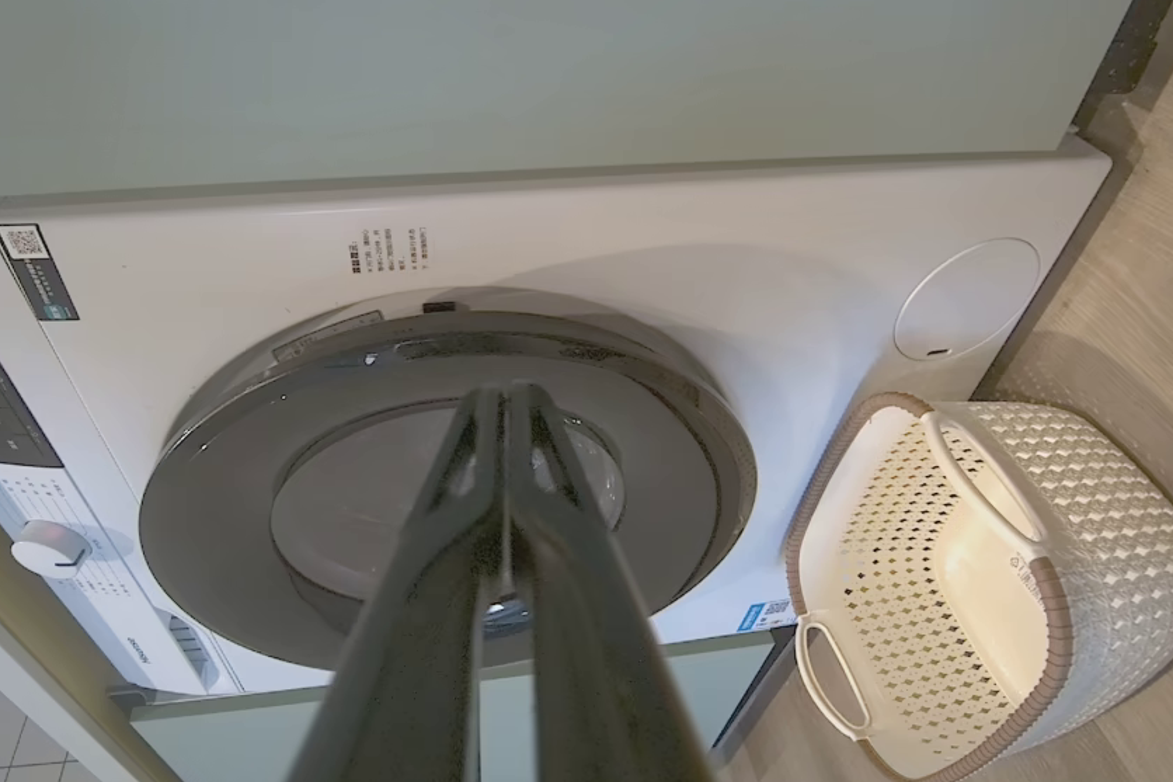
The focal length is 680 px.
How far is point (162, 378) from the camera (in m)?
0.418
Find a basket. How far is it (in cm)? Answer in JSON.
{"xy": [916, 552], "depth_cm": 63.1}
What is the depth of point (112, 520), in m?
0.503
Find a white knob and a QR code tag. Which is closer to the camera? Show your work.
White knob: pixel (49, 548), depth: about 50.2 cm
QR code tag: pixel (18, 236), depth: about 34.5 cm
Comparison: 34.5 < 50.2
Answer: QR code tag
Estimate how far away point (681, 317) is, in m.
0.452
